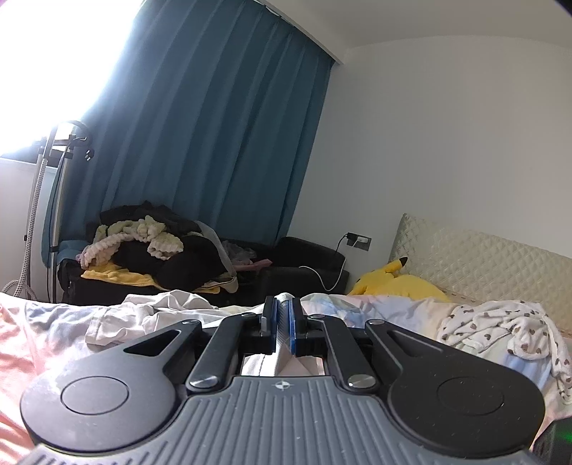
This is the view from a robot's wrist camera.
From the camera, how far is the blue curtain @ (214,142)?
156.8 centimetres
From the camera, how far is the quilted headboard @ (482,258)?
106.1 centimetres
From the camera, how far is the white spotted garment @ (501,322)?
55.7 centimetres
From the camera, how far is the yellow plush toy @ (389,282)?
105.3 centimetres
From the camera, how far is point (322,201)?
196.8 centimetres
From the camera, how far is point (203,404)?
5.2 centimetres
